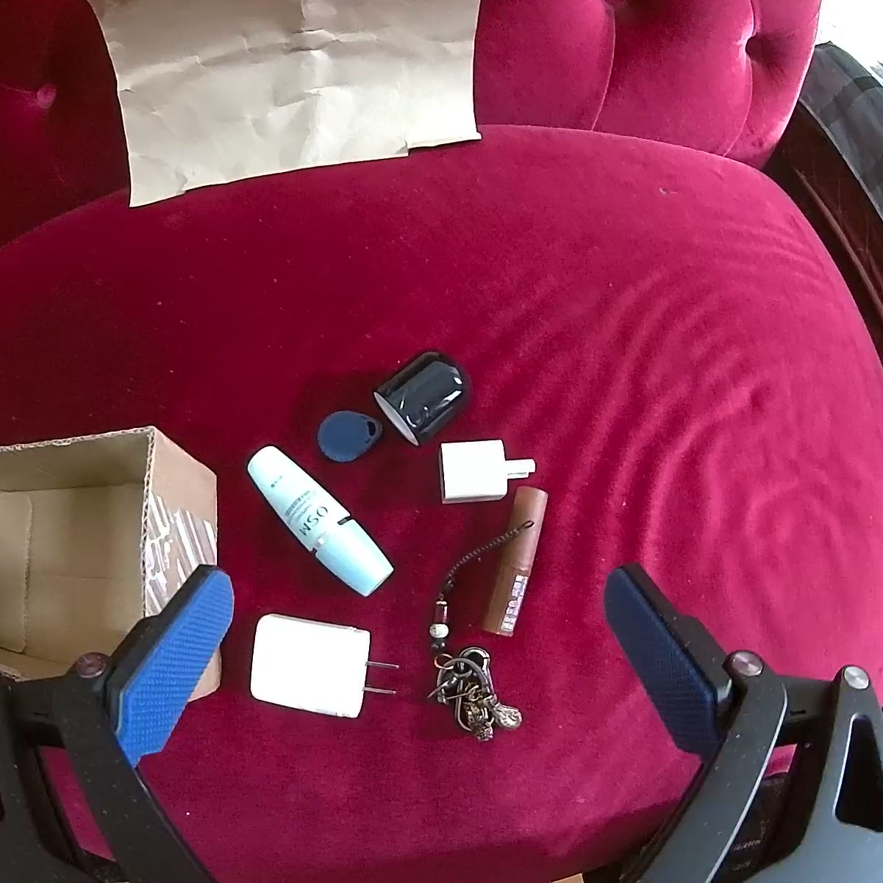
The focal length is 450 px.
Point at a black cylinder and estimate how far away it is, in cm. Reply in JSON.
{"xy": [423, 399], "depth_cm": 20.9}
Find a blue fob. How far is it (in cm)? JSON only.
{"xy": [346, 436], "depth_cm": 23.4}
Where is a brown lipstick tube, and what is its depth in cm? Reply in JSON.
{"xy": [513, 560], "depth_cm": 20.5}
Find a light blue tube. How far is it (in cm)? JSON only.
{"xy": [317, 520], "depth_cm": 20.3}
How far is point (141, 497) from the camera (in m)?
0.22
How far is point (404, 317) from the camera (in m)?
0.26
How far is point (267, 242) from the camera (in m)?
0.28
